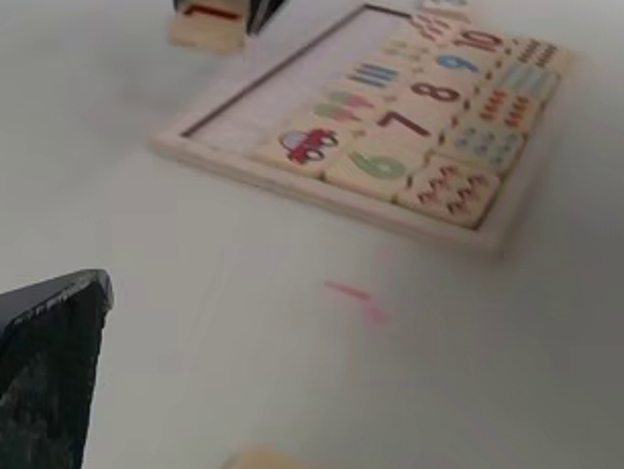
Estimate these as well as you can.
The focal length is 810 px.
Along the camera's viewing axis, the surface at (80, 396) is 94 millimeters out.
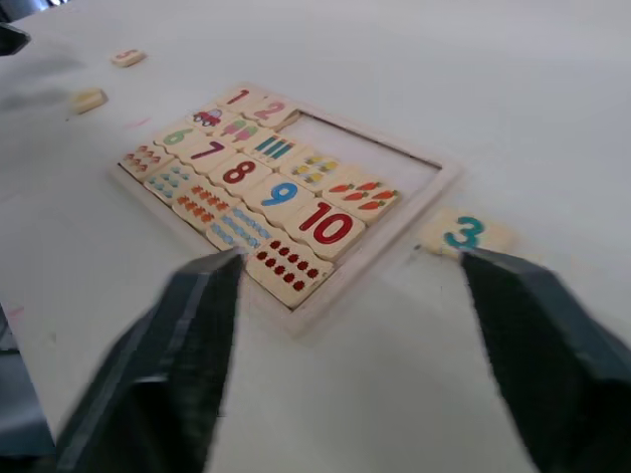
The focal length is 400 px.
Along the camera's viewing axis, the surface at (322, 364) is 154 millimeters out.
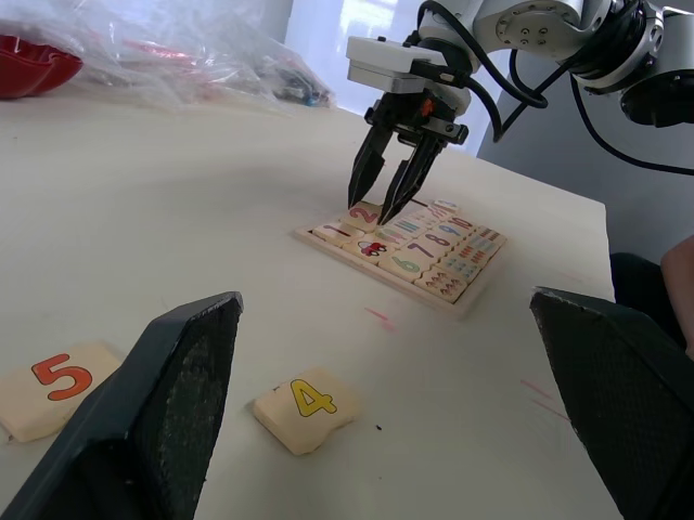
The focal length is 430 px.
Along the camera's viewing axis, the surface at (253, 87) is 707 millimeters out.
